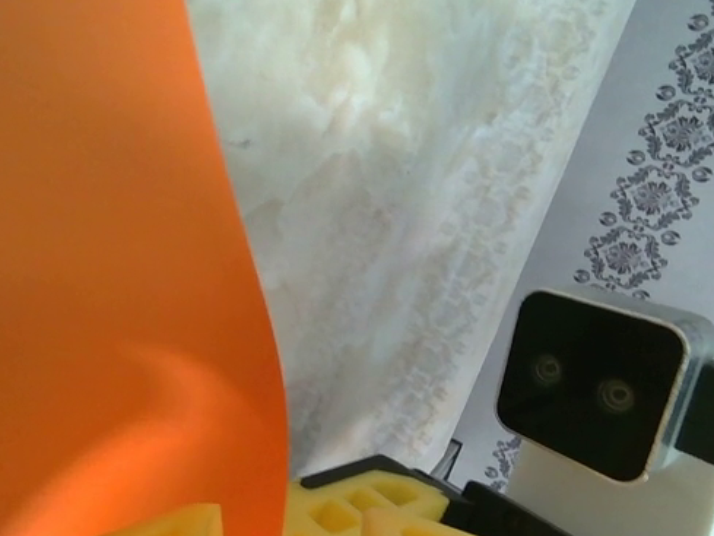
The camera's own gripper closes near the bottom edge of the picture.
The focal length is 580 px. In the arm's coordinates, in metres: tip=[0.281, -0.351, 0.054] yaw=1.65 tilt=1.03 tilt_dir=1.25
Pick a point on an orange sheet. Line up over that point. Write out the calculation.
Orange sheet: pixel (56, 376)
Where the gripper would land: (141, 435)
Gap right in the image ~ -0.008 m
Gap up in the image ~ 0.025 m
Image right, in the arm's axes = (cos(yaw), sin(yaw)) = (cos(1.65), sin(1.65)) = (-0.079, 0.997)
Image up, in the arm's axes = (-sin(yaw), cos(yaw)) = (-0.997, -0.079)
Move = gap right * image right + gap up * image up = -0.008 * (-0.079, 0.997) + 0.025 * (-0.997, -0.079) = (-0.024, -0.010) m
New position = tip + move = (0.281, -0.351) + (-0.024, -0.010) = (0.257, -0.361) m
Length of the move = sqrt((-0.024)**2 + (-0.010)**2) = 0.026 m
Already lined up (within 0.02 m)? 0.026 >= 0.02, so no
